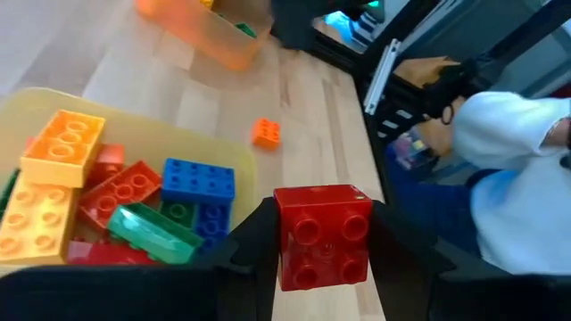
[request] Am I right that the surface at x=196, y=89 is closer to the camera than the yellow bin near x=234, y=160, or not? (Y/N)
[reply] N.
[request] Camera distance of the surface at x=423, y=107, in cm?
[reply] 72.8 cm or so.
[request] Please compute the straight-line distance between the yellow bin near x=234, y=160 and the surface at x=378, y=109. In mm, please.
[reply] roughly 522 mm
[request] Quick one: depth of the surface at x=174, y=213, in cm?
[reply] About 25.4 cm.
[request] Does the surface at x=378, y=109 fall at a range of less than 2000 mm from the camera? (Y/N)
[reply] Y.
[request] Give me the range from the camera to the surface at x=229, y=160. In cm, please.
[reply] That's 28.4 cm.
